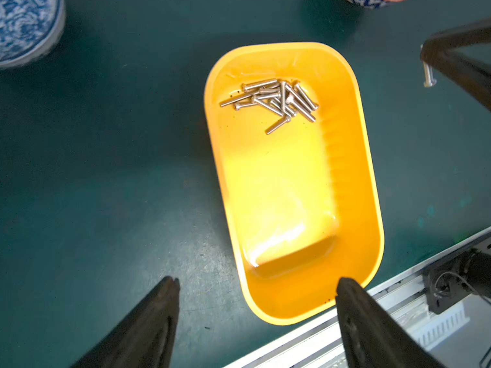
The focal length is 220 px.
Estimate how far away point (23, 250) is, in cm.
19.2
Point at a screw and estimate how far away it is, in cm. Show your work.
Location: (286, 119)
Edge pixels: (265, 132), (289, 116)
Size in the image = sqrt((289 - 265)^2 + (132 - 116)^2) = 29 px
Physical size: about 3.5 cm
Depth = focal length * physical size / size in the image = 220 * 3.5 / 29 = 26.6 cm
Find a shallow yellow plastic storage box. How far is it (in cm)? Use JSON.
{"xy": [297, 181], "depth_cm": 27.2}
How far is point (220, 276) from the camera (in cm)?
24.4
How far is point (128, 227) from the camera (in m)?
0.217
